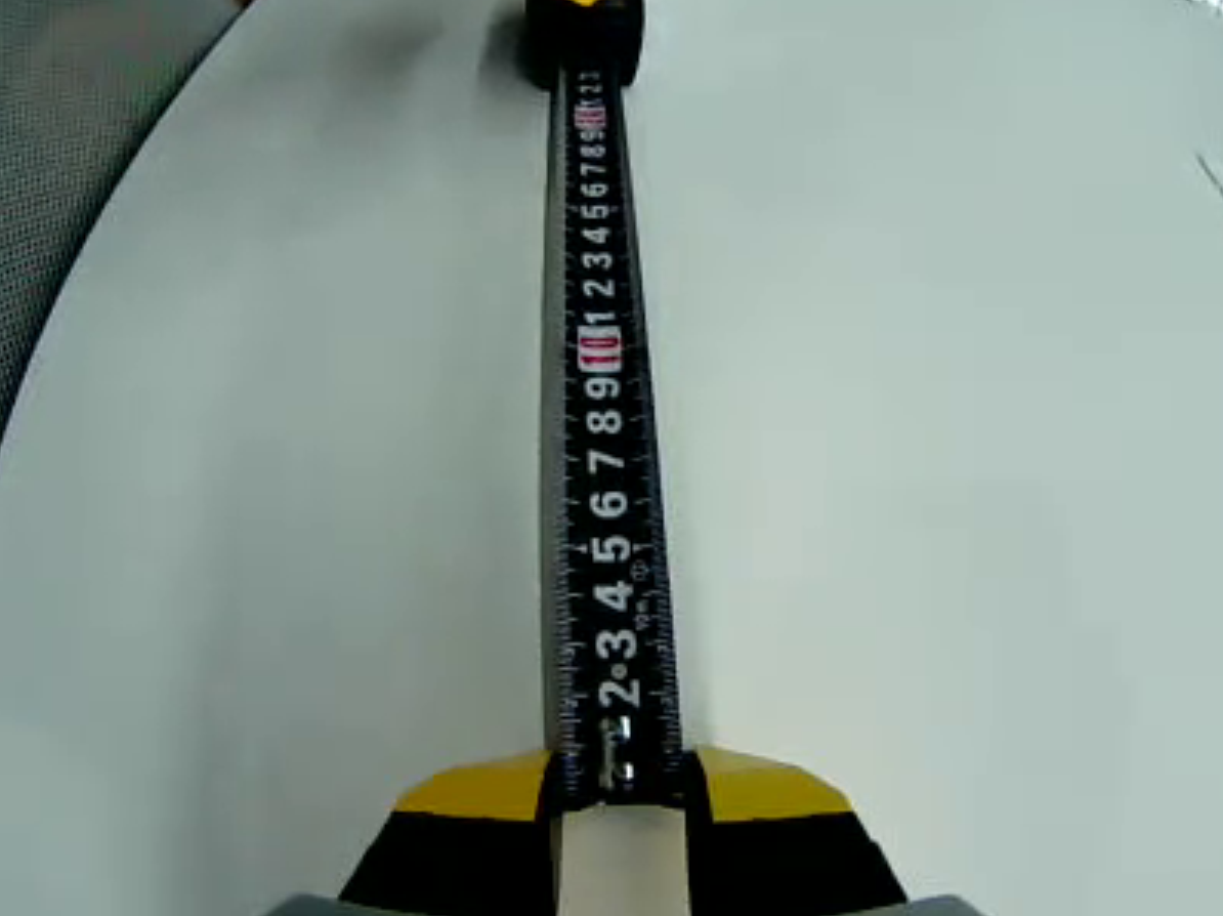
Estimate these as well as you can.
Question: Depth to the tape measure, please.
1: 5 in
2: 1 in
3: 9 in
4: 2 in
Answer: 1

